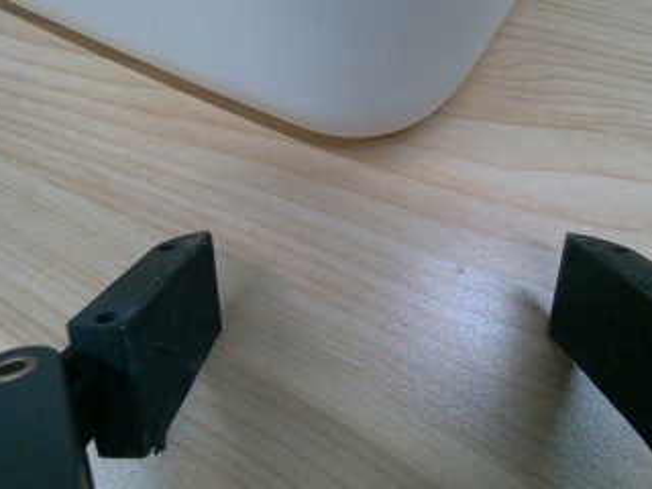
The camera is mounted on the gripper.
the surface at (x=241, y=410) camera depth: 9 cm
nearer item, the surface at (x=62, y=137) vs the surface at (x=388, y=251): the surface at (x=388, y=251)
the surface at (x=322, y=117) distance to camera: 11 cm
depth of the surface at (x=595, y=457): 9 cm
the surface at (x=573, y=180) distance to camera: 12 cm
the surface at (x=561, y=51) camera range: 14 cm
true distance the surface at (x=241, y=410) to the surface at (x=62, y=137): 9 cm
